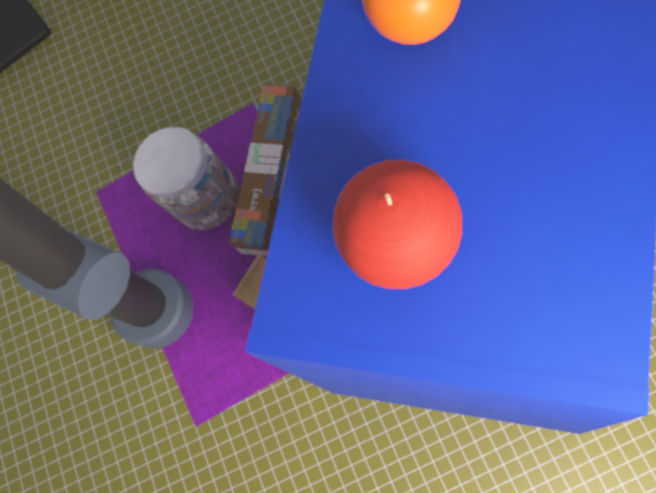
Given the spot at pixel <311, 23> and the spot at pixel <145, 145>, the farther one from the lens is the spot at pixel <311, 23>.
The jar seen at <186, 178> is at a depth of 668 mm.
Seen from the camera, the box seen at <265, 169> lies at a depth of 728 mm.
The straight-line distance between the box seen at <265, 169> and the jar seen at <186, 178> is 95 mm.
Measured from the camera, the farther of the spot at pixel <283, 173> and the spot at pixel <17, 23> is the spot at pixel <17, 23>.
